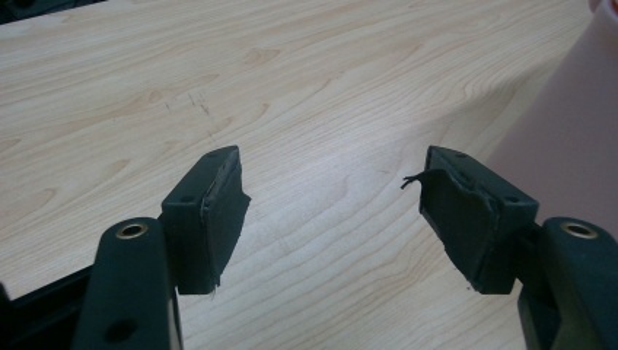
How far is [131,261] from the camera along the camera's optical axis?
62mm

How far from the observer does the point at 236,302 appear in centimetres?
18.0

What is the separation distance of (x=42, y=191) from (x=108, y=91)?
10.3cm

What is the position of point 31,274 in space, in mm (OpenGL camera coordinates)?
(-164, -59, -186)

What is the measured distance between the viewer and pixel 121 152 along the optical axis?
0.780ft

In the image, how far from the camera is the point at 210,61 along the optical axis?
0.301m

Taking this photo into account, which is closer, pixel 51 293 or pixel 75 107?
pixel 51 293

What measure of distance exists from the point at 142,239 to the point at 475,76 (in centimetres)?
32.0

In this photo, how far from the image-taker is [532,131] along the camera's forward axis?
6.67 inches

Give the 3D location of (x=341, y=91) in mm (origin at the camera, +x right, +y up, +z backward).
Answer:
(29, 75, -282)

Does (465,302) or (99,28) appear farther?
(99,28)

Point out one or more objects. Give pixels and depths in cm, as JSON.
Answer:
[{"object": "box wall", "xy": [576, 131], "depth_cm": 14.9}]

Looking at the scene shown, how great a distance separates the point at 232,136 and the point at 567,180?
21.6 centimetres

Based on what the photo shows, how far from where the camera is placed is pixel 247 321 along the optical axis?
0.174 m

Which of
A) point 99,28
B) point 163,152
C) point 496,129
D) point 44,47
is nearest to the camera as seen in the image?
point 163,152

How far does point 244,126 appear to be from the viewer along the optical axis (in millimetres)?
256

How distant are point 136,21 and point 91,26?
0.148ft

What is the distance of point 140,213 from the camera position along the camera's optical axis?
0.210 m
